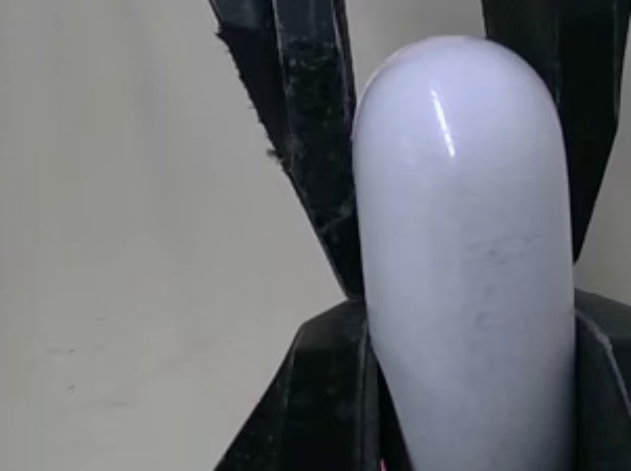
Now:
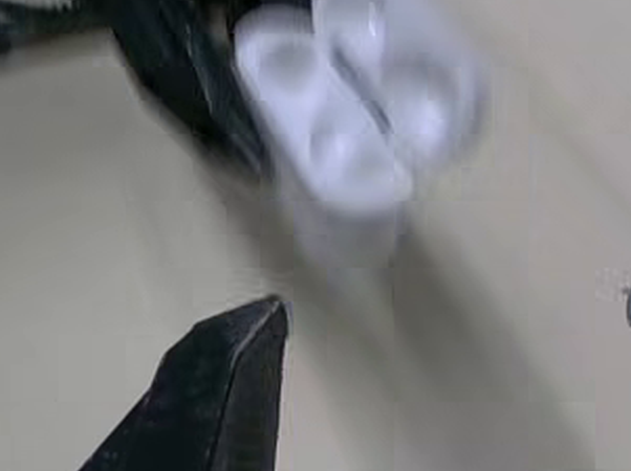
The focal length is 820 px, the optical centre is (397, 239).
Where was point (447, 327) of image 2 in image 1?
hidden
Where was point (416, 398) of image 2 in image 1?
hidden
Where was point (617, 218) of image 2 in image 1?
out of view
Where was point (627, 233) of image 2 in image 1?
out of view
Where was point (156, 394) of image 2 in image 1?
on the gripper
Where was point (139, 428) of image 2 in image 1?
on the gripper
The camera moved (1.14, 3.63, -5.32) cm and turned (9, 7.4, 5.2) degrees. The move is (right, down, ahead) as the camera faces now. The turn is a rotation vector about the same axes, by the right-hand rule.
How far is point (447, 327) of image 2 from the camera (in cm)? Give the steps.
Match in image 1: hidden, so can't triangulate
Depth: about 27.1 cm
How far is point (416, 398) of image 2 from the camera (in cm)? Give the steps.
Match in image 1: hidden, so can't triangulate
Depth: about 25.7 cm
